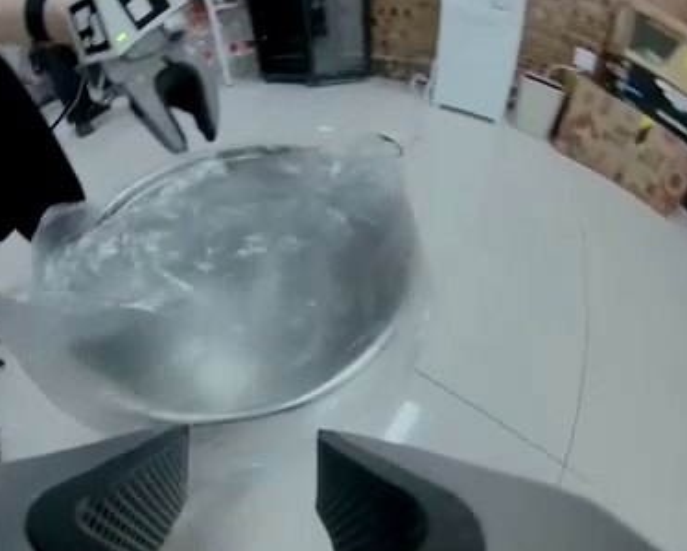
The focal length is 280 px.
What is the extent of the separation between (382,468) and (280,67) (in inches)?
76.12

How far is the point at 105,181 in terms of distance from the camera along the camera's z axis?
2.678 ft

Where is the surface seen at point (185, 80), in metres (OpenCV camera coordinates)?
(-0.159, -0.226, 0.243)

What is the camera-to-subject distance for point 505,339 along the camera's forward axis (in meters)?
0.496

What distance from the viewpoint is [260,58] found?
1459mm

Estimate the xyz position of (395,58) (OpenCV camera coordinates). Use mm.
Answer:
(385, -1290, 1519)

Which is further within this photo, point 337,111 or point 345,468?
point 337,111

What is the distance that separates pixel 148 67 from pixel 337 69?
160.7cm

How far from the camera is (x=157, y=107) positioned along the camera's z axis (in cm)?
21.2

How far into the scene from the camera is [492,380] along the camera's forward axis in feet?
1.459

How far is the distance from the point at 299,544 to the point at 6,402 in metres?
0.651

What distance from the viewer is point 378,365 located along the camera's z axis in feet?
1.451

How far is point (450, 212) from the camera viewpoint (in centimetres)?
71.2

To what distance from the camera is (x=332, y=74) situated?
1458mm

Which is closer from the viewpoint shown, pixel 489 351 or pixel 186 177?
pixel 186 177

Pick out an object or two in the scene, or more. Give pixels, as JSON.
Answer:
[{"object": "clear trash bag", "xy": [218, 279]}]

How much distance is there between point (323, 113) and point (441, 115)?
51.2 centimetres

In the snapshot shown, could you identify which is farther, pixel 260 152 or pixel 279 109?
pixel 279 109
